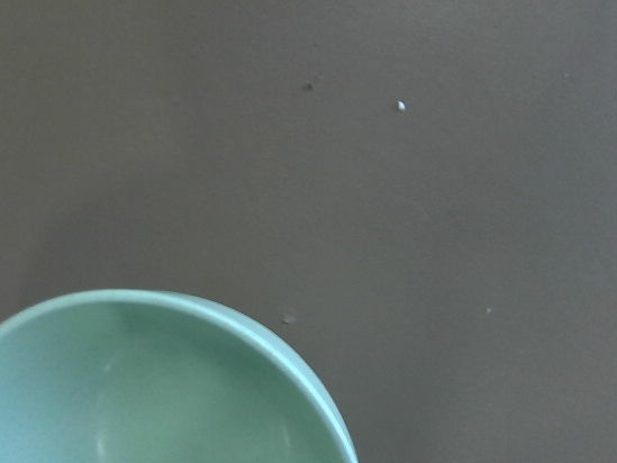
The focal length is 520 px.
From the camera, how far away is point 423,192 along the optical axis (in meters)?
0.205

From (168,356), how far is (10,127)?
120mm

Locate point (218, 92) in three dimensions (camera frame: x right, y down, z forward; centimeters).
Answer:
(-3.6, -5.6, 21.1)

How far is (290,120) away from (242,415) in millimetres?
115

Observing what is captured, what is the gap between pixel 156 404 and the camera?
0.192 meters

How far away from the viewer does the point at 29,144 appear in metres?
0.220

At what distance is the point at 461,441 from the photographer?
209mm

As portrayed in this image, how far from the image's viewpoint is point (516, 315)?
0.669 feet

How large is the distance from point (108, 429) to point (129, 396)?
15 millimetres

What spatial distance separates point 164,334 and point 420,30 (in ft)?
0.494

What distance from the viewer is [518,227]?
0.202 metres

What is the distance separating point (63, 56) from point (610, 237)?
23.1cm

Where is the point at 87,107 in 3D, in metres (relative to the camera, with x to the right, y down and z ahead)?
(-0.092, -0.051, 0.216)

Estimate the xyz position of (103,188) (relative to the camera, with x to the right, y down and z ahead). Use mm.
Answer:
(-85, -18, 218)

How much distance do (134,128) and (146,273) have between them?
6.0 cm

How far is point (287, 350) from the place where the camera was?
202 millimetres

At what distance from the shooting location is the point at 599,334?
0.660 ft

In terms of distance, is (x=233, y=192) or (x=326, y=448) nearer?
(x=326, y=448)

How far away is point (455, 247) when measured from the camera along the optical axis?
0.673 ft
